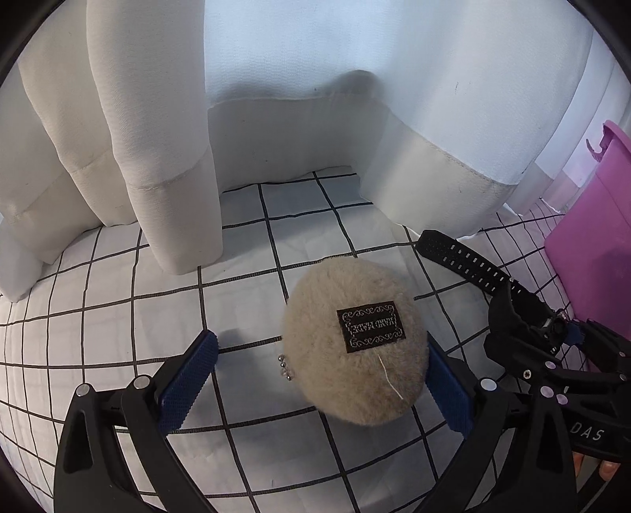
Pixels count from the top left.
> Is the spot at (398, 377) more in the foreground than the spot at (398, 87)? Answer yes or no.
Yes.
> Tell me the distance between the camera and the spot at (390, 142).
Around 14 cm.
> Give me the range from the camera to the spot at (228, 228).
Around 15 cm.
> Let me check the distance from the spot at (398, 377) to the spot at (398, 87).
Around 16 cm.
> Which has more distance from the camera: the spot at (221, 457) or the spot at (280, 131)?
The spot at (280, 131).
